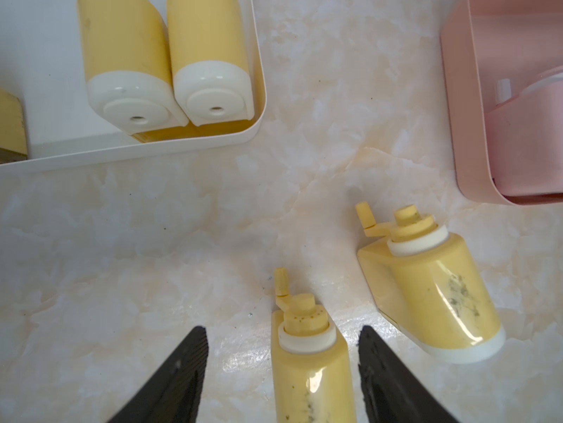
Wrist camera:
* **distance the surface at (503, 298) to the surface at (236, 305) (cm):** 24.1
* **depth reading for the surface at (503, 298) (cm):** 21.5
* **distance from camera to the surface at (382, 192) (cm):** 21.5
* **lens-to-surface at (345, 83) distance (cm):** 21.8
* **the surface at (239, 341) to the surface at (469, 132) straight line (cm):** 25.3
